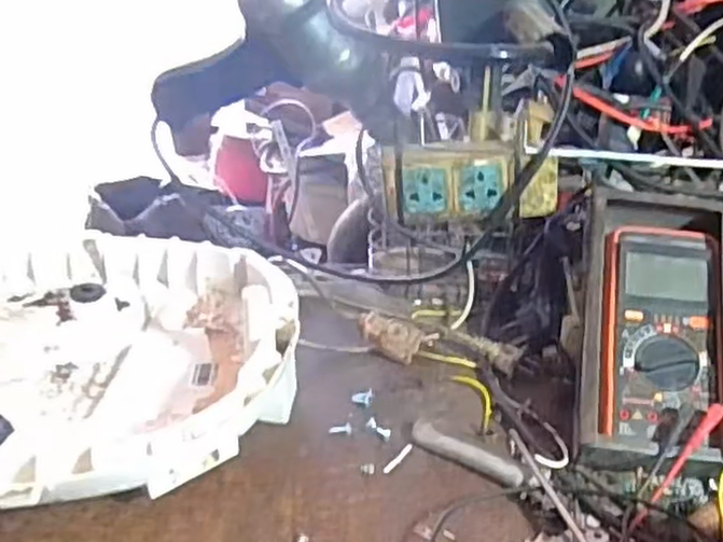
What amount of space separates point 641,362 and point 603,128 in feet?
0.738

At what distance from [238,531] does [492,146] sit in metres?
0.333

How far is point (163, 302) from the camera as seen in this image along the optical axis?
0.638 meters

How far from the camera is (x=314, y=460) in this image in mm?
507

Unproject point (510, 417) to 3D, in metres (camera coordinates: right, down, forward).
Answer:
(0.106, 0.105, 0.527)

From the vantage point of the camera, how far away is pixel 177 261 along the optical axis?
0.632m

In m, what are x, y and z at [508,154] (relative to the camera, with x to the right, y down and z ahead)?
(0.113, -0.087, 0.580)

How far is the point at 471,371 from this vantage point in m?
0.581

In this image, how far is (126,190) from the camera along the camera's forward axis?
2163 millimetres

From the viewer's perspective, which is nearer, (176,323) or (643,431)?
(643,431)

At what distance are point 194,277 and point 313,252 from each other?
163.0 centimetres

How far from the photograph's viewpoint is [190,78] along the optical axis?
597 mm

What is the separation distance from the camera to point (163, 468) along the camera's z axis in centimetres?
46.1

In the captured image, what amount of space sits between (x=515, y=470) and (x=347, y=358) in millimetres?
177

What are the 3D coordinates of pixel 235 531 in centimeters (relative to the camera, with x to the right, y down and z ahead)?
(-7.1, 15.4, 45.9)

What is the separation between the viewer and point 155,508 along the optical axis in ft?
1.567

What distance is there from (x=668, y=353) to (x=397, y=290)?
0.258 metres

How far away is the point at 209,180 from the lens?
2.520 metres

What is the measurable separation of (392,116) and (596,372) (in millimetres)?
267
